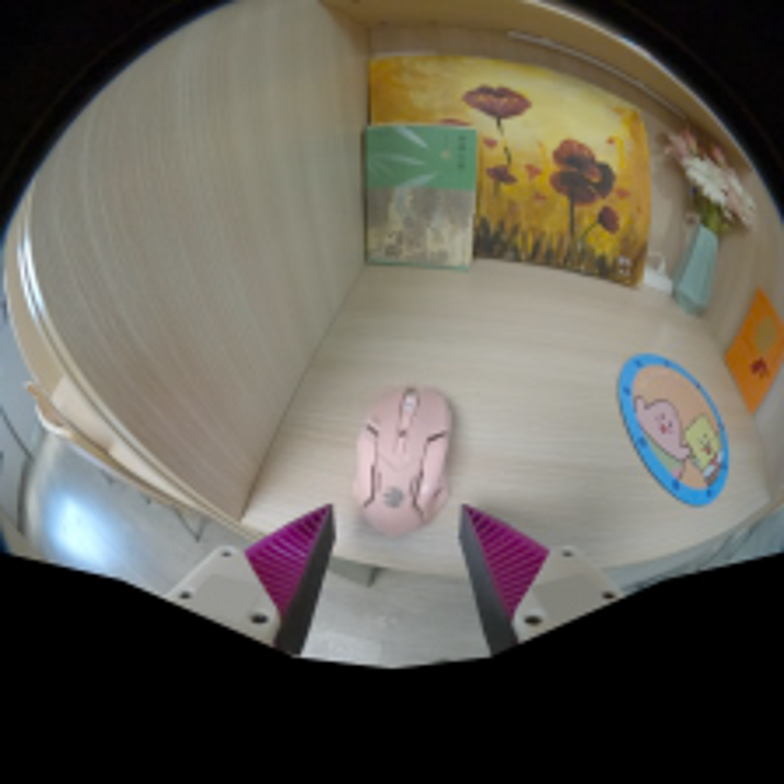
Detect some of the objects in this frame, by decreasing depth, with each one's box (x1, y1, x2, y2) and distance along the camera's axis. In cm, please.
1. green book: [364, 126, 476, 270]; 36.8 cm
2. pink computer mouse: [354, 388, 452, 536]; 18.9 cm

